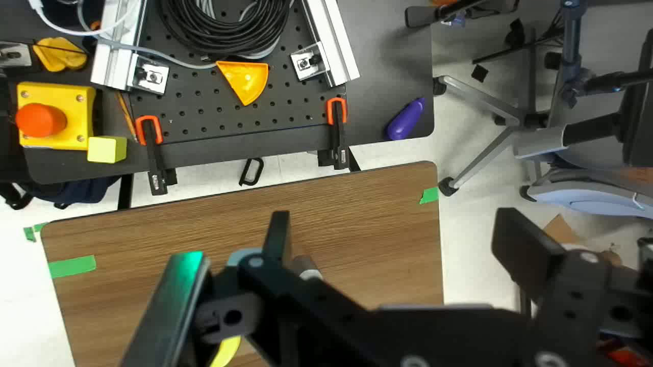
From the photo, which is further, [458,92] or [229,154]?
[458,92]

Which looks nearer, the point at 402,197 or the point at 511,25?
the point at 402,197

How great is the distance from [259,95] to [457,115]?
1175 millimetres

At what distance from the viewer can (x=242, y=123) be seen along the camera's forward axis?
567mm

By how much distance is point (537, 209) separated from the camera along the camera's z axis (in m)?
1.707

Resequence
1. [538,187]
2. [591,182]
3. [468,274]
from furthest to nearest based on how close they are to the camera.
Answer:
1. [468,274]
2. [538,187]
3. [591,182]

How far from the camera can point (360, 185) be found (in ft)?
2.085

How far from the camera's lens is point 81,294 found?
0.558m

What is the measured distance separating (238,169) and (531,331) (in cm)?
127.8

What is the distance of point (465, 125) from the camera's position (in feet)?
5.098

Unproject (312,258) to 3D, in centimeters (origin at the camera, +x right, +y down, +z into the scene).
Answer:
(-2.5, 12.6, 63.7)

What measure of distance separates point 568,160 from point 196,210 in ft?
3.624

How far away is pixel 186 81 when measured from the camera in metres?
0.537

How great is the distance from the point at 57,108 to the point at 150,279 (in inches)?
10.69

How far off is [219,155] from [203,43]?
0.161 m

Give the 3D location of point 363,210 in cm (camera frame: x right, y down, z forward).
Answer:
(6.4, 4.4, 64.5)

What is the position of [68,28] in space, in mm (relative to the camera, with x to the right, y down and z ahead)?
(-342, -206, 494)

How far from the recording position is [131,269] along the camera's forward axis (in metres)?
0.567

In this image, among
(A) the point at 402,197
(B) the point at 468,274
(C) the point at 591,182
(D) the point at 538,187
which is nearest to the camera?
(A) the point at 402,197

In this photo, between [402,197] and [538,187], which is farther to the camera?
[538,187]

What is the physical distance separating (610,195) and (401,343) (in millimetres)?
1317

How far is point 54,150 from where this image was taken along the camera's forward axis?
518mm

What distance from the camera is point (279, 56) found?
56.5cm
